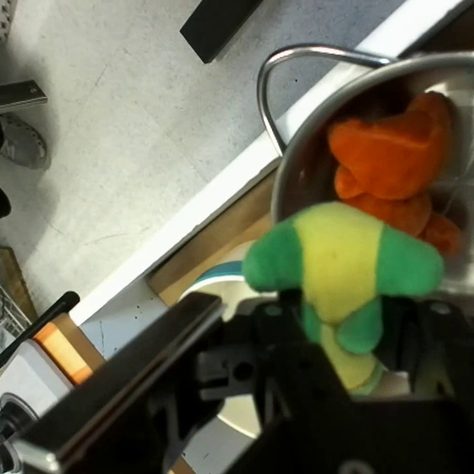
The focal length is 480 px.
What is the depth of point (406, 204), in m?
0.200
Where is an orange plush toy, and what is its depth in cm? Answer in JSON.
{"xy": [391, 150], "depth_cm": 18.4}
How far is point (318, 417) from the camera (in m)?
0.080
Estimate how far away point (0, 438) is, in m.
0.401
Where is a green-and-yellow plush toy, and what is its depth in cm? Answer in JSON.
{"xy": [330, 254], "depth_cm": 13.9}
